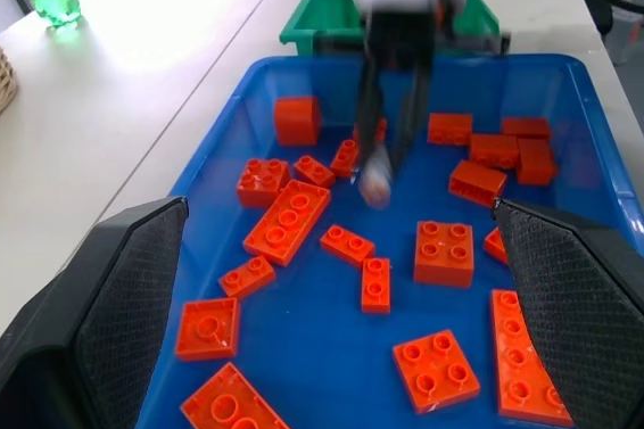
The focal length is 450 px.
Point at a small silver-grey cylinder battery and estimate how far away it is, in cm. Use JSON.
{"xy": [373, 179], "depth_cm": 25.3}
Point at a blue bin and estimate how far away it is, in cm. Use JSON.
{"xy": [220, 138], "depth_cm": 28.2}
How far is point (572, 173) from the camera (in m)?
0.250
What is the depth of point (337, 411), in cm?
20.2
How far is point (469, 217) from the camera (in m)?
0.268
